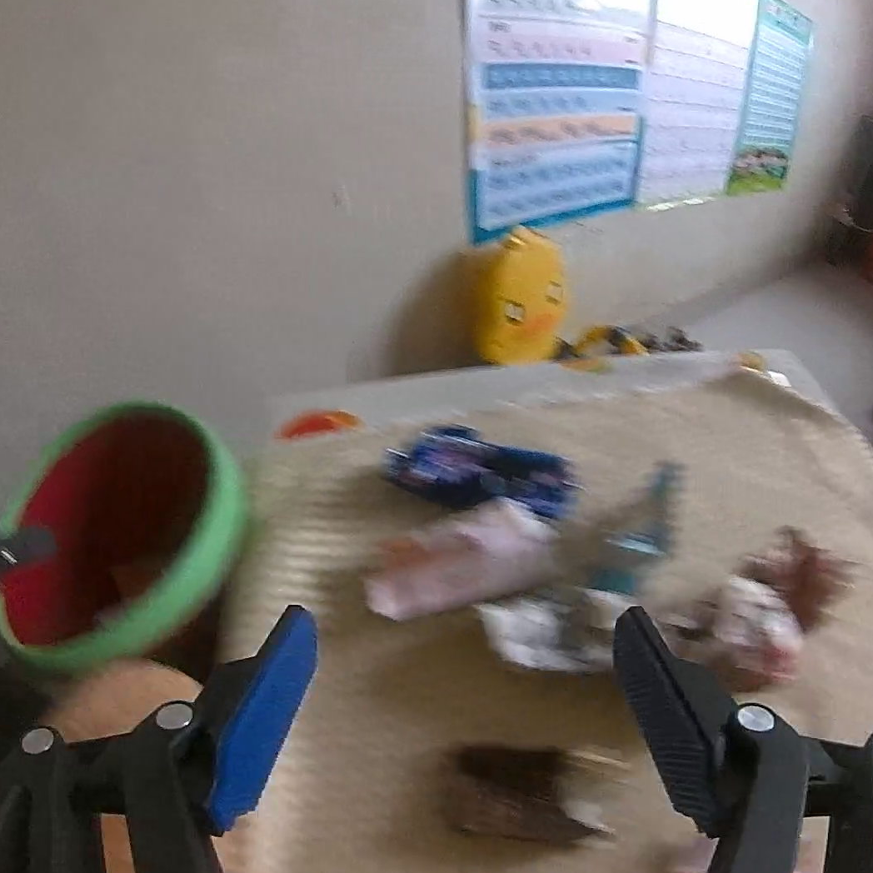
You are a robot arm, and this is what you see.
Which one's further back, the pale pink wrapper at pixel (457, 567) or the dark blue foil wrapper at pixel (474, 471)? dark blue foil wrapper
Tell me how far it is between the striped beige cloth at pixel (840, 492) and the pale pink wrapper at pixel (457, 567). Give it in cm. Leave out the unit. 32.8
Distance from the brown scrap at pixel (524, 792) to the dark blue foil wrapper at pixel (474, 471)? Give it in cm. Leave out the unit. 19.6
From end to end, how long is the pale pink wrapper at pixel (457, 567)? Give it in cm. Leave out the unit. 11.6
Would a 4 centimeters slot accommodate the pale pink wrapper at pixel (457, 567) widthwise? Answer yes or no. no
